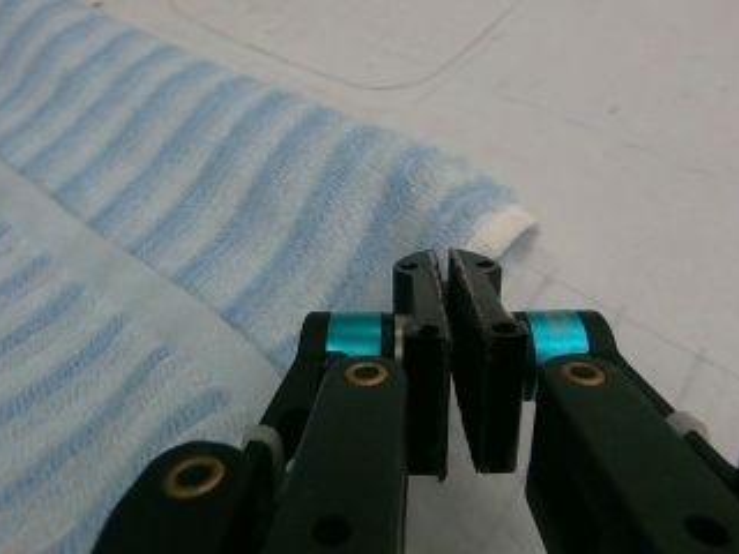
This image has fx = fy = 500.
Q1. how far away is the surface at (202, 86) from the camera in this shot
(A) 33.0 cm
(B) 17.8 cm
(C) 9.6 cm
A1. (B) 17.8 cm

Q2. What depth does the camera see the surface at (497, 169) at?
(A) 8.1 cm
(B) 53.3 cm
(C) 28.5 cm
(D) 15.2 cm
A2. (D) 15.2 cm

Q3. Depth reading at the surface at (657, 292)?
(A) 23.8 cm
(B) 45.7 cm
(C) 6.5 cm
(D) 12.4 cm
A3. (D) 12.4 cm

Q4. Depth reading at the surface at (312, 125)?
(A) 8.4 cm
(B) 15.4 cm
A4. (B) 15.4 cm

Q5. What's the as-the-crow-flies distance from the surface at (657, 292) to the surface at (737, 324)?
A5. 1.9 cm

Q6. How far is the surface at (737, 324) from where the picture was taken?
(A) 19.8 cm
(B) 6.9 cm
(C) 11.7 cm
(D) 4.0 cm
A6. (C) 11.7 cm

Q7. i need the depth for the surface at (532, 282)
(A) 6.8 cm
(B) 12.9 cm
A7. (B) 12.9 cm

Q8. Depth reading at the surface at (643, 171)?
(A) 9.3 cm
(B) 5.9 cm
(C) 14.6 cm
A8. (C) 14.6 cm

